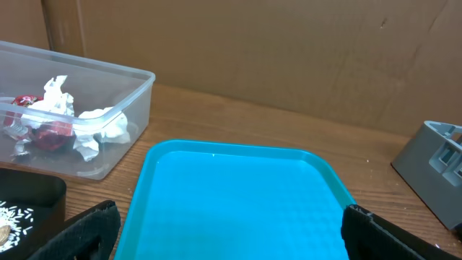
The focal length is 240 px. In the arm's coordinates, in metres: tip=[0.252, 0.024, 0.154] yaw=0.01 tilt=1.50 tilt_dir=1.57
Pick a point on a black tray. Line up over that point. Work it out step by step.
Black tray: at (32, 191)
Going straight down, the gripper lands: below the image
Gap right in the image ≈ -0.188 m
Gap up in the image ≈ 0.115 m
Image right, in the arm's axes = (cos(yaw), sin(yaw)) = (cos(0.01), sin(0.01)) = (1.000, 0.010)
Image up, in the arm's axes = (-sin(yaw), cos(yaw)) = (-0.010, 1.000)
Move = gap right * image right + gap up * image up = -0.188 * (1.000, 0.010) + 0.115 * (-0.010, 1.000) = (-0.189, 0.113) m
New position = tip + move = (0.252, 0.024) + (-0.189, 0.113) = (0.063, 0.137) m
Length of the move = sqrt((-0.189)^2 + 0.113^2) = 0.220 m
Lined up already (within 0.02 m)? 0.220 >= 0.02, so no
